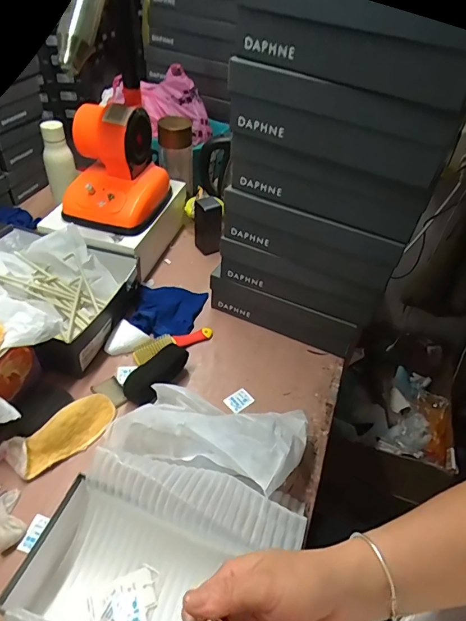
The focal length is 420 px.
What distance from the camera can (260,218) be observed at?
687mm

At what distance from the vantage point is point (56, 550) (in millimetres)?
523

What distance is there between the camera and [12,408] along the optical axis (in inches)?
23.16

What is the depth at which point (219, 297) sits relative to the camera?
2.817 feet

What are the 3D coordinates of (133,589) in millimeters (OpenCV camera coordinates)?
(-125, 349, 521)

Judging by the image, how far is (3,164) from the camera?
1.02 meters

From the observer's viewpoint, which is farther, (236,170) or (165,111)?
(165,111)

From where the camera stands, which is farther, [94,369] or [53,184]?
[53,184]

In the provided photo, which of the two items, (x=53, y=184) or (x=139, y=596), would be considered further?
(x=53, y=184)

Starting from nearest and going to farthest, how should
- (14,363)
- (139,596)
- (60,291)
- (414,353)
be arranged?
(139,596) < (14,363) < (60,291) < (414,353)

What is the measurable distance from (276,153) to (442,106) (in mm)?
233

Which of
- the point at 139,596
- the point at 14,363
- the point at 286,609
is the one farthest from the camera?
the point at 14,363

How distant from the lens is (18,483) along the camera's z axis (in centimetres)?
60.9

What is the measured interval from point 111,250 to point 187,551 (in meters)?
0.57

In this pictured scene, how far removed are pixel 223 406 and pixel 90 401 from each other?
223 millimetres

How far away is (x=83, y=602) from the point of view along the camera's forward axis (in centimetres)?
50.7

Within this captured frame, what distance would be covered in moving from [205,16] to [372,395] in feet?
3.65

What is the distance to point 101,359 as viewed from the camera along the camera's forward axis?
768 millimetres

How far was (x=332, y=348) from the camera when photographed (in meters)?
0.81

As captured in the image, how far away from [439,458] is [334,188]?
0.78 meters

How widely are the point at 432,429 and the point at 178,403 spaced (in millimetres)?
731

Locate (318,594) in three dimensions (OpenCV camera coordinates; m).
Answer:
(0.057, 0.191, 0.280)

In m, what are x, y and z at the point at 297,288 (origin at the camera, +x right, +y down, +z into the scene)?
(0.116, -0.039, 0.748)
